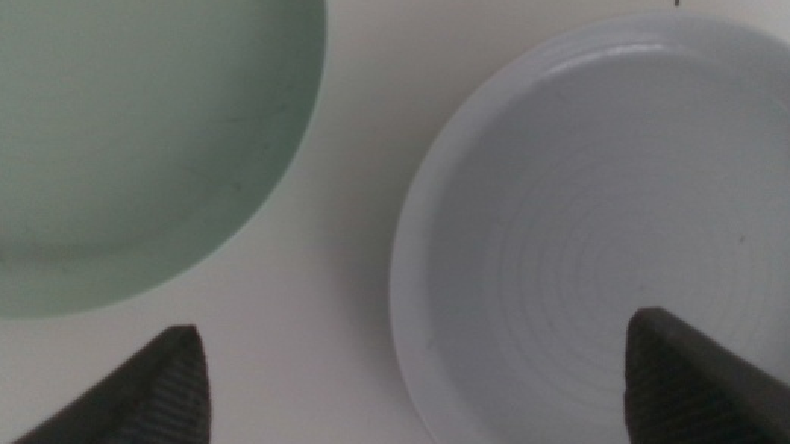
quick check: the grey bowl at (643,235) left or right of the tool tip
right
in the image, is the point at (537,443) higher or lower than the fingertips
lower
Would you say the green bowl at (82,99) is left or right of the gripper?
left
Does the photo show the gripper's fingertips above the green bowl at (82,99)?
no
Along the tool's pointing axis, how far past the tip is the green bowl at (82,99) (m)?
0.124 meters
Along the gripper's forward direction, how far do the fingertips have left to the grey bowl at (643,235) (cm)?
12.4 centimeters
